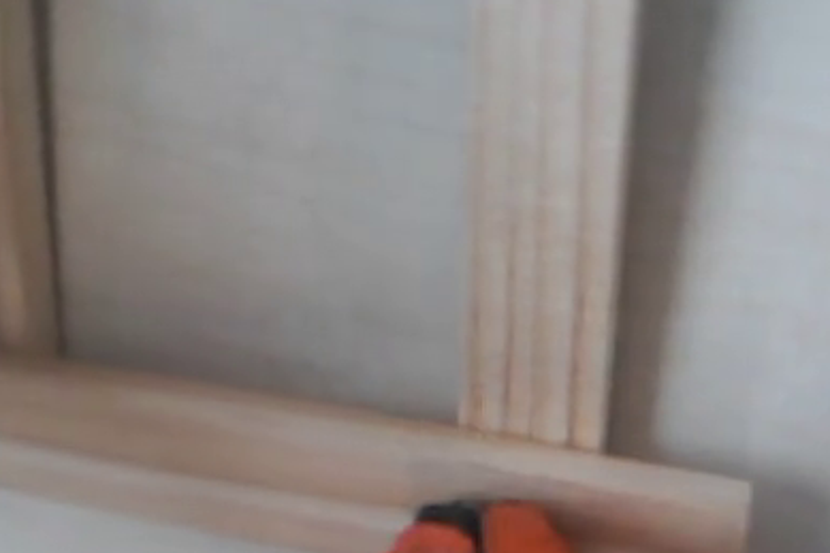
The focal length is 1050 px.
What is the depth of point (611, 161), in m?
0.108
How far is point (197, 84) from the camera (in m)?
0.130
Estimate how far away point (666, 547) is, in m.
0.115
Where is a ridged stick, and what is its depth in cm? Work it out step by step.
Position in the image: (553, 133)
Endpoints: (473, 139), (627, 142)
Apparent size = sqrt((627 - 473)^2 + (142 - 139)^2) = 154 px
Actual size ≈ 1.6 cm
Distance = focal length * actual size / apparent size = 1050 * 1.6 / 154 = 10.9 cm
